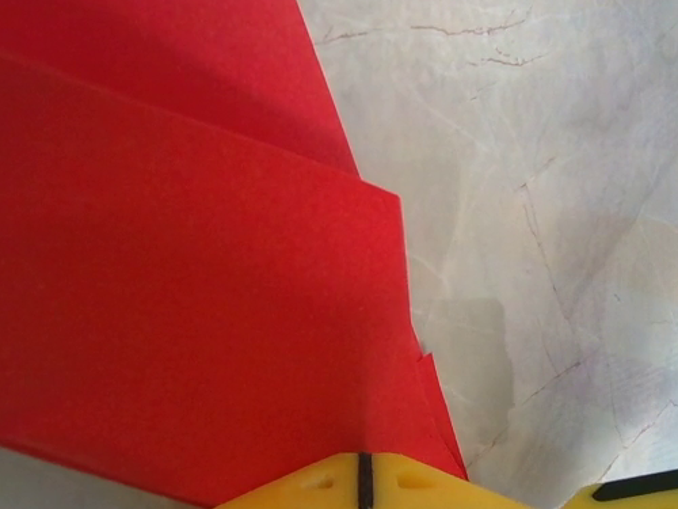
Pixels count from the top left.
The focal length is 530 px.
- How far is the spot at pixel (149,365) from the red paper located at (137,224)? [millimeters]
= 17
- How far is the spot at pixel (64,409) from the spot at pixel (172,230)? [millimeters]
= 24
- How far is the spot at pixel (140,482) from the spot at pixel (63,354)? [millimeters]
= 21
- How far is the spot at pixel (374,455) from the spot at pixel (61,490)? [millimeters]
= 45
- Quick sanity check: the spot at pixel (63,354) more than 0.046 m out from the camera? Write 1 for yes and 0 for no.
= 1
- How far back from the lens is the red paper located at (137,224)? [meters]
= 0.061
